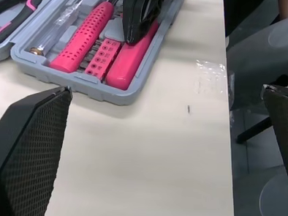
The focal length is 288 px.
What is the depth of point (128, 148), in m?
0.210
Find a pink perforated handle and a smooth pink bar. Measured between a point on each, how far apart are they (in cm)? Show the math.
Pink perforated handle: pixel (87, 37), depth ≈ 25.9 cm
Smooth pink bar: pixel (131, 59), depth ≈ 24.3 cm
Offset in the image plane ≈ 4.6 cm
Depth offset = 25.9 − 24.3 = 1.6 cm
Distance = √(offset in the image plane² + depth offset²) = √(4.6² + 1.6²) = 4.9 cm
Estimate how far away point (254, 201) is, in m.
0.286
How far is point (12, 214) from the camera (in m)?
0.061
